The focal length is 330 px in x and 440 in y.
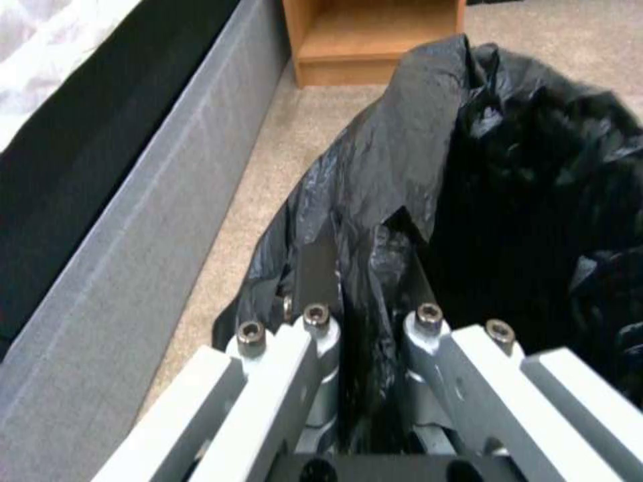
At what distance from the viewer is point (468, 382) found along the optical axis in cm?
7.7

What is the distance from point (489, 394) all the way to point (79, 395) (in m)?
0.470

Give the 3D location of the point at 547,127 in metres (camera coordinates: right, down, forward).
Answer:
(0.115, -0.043, 0.163)

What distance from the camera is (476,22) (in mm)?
884

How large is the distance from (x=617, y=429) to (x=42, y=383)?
18.33 inches

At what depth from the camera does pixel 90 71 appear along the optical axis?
1.343 feet

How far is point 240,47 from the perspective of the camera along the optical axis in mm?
681

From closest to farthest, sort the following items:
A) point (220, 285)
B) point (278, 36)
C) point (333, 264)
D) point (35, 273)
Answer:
1. point (333, 264)
2. point (35, 273)
3. point (220, 285)
4. point (278, 36)

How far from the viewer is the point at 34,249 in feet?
1.197

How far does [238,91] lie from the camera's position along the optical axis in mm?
684

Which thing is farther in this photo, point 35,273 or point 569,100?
point 35,273

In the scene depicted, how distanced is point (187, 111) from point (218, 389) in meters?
0.550

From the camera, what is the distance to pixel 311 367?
8.4 centimetres

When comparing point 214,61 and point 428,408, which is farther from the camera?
point 214,61

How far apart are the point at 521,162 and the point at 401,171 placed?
94 mm

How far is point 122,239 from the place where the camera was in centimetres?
43.3

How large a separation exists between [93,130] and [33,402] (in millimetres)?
250

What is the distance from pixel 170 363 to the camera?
0.515 metres

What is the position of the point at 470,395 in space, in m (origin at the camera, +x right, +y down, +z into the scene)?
(0.035, 0.027, 0.076)

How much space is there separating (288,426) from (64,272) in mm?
445

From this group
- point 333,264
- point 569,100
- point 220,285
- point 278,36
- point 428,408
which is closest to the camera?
point 428,408

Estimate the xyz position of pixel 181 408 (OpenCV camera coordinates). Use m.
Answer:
(-0.030, 0.027, 0.070)

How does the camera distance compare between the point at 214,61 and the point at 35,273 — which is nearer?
the point at 35,273
